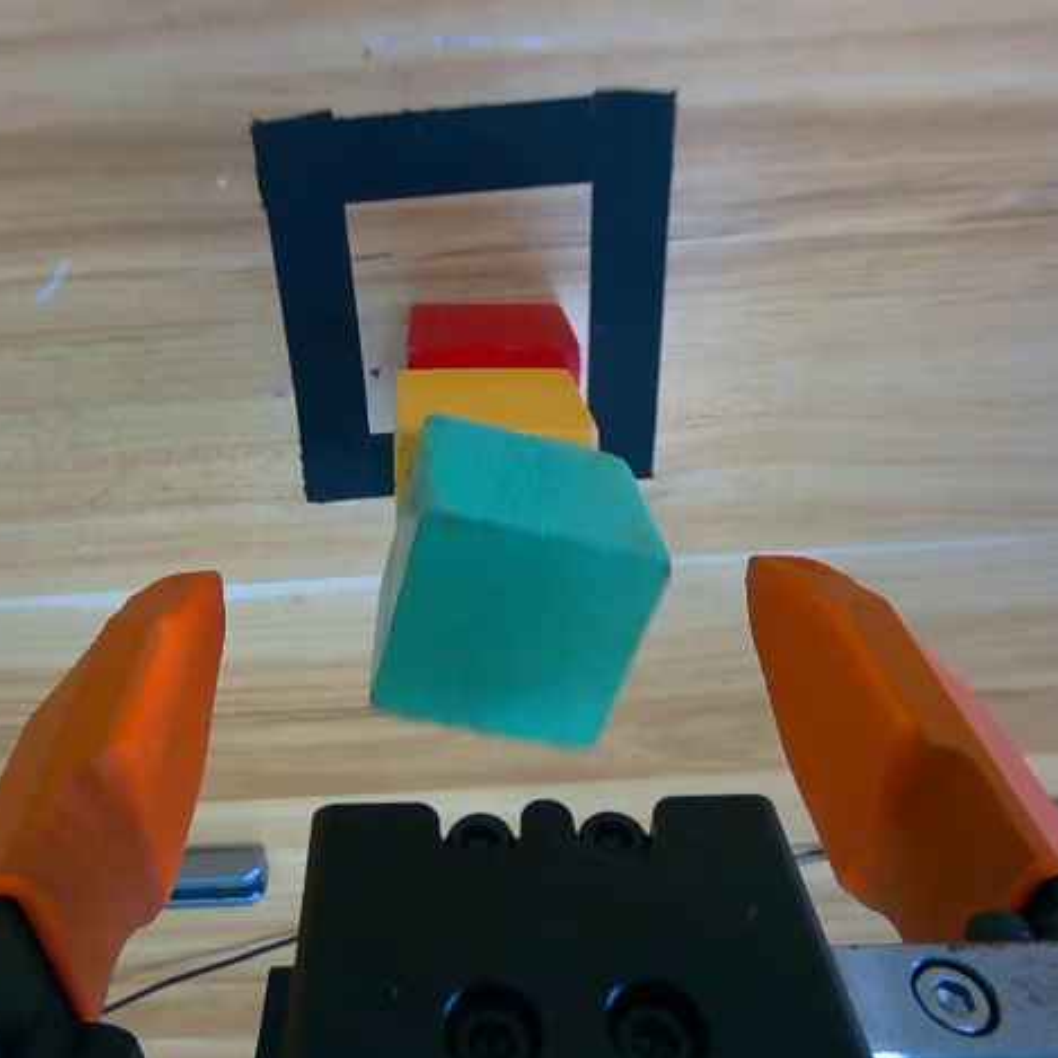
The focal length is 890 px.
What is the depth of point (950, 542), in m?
0.27
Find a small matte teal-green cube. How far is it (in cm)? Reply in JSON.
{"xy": [526, 576], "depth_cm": 13.3}
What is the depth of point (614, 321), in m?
0.24
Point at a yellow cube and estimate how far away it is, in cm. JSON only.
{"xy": [526, 400], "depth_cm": 18.2}
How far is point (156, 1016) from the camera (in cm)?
38.4
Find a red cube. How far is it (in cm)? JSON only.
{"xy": [450, 337], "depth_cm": 20.8}
